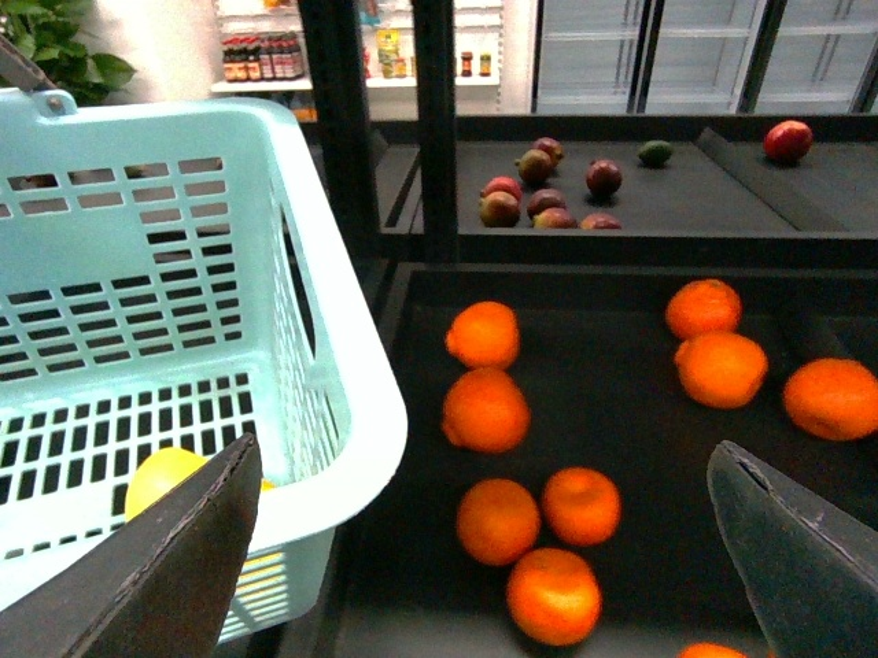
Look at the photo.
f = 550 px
**Question:** What direction, left or right, puts the gripper in line with the basket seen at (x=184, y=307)? Format: JSON
**Answer:** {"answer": "left"}

**Question:** Advance the TCP 70 cm along its approach direction: would it remain short of the basket? Format: JSON
**Answer:** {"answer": false}

